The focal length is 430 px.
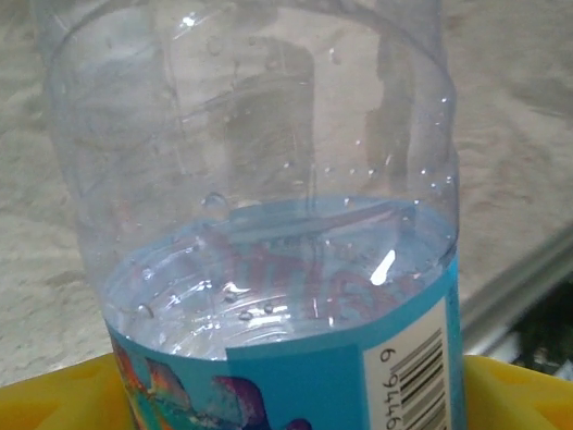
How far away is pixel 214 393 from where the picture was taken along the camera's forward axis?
2.19 inches

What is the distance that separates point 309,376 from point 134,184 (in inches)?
6.05

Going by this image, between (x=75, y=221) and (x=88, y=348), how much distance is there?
2.16 inches

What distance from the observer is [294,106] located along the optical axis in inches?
8.73

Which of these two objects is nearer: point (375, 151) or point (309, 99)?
point (309, 99)

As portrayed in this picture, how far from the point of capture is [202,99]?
19.9 centimetres

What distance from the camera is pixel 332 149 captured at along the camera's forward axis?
0.771 feet

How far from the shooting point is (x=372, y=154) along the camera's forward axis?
0.25 meters

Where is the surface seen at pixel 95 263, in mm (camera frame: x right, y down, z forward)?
(-81, 21, 180)

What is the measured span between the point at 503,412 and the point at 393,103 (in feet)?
0.70

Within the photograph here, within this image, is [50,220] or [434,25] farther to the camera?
[434,25]

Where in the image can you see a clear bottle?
(264, 228)

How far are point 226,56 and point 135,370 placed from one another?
0.564ft

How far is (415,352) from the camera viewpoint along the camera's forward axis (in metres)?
0.06

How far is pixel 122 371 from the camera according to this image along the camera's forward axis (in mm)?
68

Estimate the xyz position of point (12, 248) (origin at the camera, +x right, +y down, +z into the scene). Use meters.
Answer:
(-0.106, 0.013, 0.164)

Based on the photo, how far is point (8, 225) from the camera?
163 mm

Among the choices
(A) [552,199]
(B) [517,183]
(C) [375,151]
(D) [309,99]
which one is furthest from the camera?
(A) [552,199]
